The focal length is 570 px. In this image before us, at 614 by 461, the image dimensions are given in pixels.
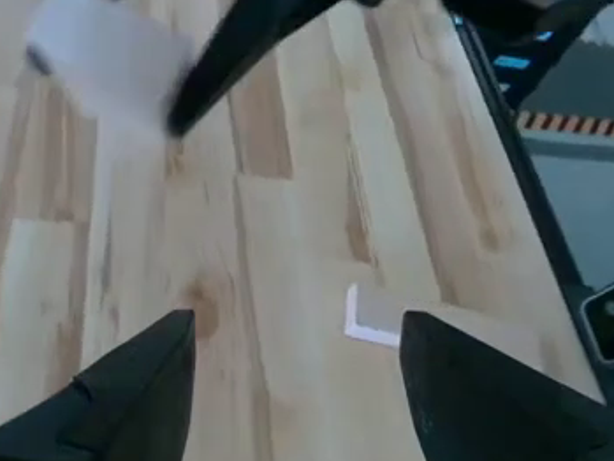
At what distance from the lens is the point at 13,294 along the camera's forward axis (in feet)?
0.96

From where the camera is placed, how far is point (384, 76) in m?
0.48

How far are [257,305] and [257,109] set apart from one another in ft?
0.52

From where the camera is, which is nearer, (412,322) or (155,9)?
(412,322)

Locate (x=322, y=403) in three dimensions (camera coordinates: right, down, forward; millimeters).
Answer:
(8, 96, 315)

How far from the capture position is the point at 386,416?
0.32 m

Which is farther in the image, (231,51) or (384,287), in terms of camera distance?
(384,287)

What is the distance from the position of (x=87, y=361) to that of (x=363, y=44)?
352mm

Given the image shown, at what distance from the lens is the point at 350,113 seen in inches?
17.63

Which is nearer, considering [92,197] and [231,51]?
[231,51]

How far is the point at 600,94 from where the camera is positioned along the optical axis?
6.921 ft

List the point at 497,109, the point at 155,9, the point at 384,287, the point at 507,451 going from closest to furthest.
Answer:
the point at 507,451, the point at 384,287, the point at 155,9, the point at 497,109

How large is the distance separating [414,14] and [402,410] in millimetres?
379

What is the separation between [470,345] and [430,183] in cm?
35.0

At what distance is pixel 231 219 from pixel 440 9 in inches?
13.30

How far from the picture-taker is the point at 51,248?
12.36 inches

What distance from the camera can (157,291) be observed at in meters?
0.32

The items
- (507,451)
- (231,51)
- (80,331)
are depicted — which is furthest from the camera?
(80,331)

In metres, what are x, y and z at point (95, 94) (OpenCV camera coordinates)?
(-0.043, -0.028, 0.112)

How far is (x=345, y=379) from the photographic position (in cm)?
32.7

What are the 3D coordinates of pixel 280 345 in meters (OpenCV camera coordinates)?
(-0.016, 0.066, 0.325)

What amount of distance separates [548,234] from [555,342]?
0.290 feet

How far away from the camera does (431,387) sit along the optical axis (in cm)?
9.3
